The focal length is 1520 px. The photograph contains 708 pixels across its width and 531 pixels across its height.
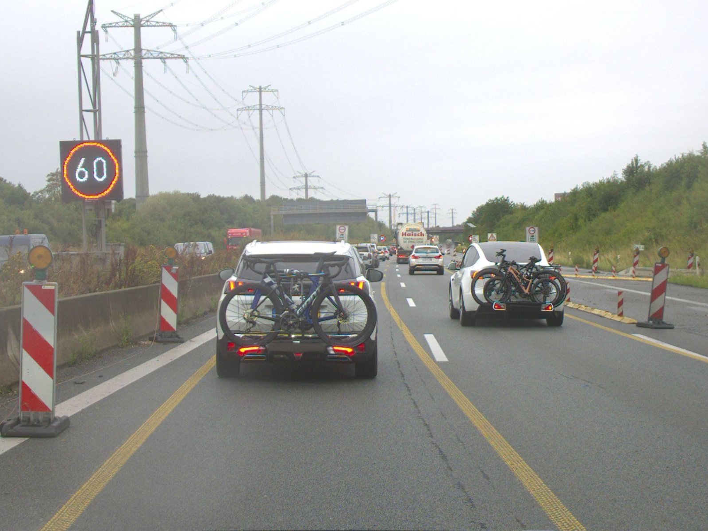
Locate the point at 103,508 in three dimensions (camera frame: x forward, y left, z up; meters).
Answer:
(8.73, 1.45, -1.40)

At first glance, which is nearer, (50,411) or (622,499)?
(622,499)

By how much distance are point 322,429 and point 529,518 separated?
428cm

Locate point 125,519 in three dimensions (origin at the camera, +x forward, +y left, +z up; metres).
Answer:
(8.37, 1.27, -1.39)

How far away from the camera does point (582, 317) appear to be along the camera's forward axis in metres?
31.4

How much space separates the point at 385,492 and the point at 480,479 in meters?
0.84

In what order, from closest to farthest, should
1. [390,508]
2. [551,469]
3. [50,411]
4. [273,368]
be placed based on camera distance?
[390,508], [551,469], [50,411], [273,368]

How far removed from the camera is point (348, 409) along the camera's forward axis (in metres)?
14.0

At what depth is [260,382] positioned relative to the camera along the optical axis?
16163 millimetres

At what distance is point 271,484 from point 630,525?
2.40m

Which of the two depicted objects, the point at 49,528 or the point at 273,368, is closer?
the point at 49,528

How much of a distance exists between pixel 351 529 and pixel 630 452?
3.88 meters

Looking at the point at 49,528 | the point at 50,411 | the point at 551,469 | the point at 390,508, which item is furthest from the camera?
the point at 50,411

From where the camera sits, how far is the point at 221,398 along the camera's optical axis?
49.9 feet

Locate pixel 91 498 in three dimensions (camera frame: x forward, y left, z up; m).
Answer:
(9.02, 1.57, -1.38)

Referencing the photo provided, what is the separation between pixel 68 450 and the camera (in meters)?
11.3

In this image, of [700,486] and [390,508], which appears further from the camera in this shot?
[700,486]

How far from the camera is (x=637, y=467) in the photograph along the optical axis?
34.4 feet

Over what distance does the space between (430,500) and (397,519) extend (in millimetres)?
809

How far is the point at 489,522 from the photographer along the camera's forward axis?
27.5 ft

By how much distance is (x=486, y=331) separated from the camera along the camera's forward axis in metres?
27.0

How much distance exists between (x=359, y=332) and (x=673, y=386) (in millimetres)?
3439

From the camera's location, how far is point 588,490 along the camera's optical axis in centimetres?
937
